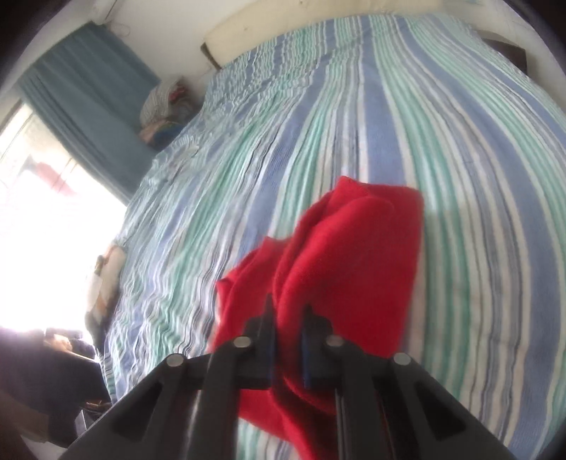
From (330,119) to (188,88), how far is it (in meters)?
1.980

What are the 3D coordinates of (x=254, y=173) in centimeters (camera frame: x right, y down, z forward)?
(-6.2, -14.3, 43.2)

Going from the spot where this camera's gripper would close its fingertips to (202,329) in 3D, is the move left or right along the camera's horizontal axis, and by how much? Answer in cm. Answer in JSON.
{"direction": "left", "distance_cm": 13.0}

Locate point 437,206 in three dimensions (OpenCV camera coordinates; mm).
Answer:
(176, -42, 202)

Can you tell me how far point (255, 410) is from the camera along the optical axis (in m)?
0.106

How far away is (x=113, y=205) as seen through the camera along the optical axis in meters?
1.401

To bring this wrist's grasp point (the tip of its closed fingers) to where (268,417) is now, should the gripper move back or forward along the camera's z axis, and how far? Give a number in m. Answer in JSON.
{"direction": "back", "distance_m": 0.029}

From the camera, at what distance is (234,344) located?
2.81 inches

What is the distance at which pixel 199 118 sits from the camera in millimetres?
1090

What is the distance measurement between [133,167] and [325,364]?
77.11 inches

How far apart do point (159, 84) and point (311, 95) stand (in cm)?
183.3

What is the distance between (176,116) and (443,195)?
2.144 meters

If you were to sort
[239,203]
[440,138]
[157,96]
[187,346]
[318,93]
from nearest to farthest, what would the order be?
[440,138] < [187,346] < [239,203] < [318,93] < [157,96]

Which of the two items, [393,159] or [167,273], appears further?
[167,273]

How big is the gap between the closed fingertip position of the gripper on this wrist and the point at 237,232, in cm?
25.7

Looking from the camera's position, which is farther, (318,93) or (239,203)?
(318,93)

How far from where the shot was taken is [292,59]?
796mm

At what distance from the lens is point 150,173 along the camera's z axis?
97.5cm

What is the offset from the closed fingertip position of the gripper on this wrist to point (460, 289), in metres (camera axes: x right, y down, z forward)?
(0.172, 0.009, 0.028)

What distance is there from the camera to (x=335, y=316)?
0.107 metres

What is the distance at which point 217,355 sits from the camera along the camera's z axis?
6.6cm

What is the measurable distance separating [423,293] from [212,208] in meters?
0.417

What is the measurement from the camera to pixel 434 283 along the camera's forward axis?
0.176 metres

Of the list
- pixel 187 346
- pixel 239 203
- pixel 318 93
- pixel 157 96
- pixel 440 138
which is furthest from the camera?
pixel 157 96

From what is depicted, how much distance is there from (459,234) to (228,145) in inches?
24.33

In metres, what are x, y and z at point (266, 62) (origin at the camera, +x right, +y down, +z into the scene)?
(-0.096, -0.987, 0.881)

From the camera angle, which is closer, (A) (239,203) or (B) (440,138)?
(B) (440,138)
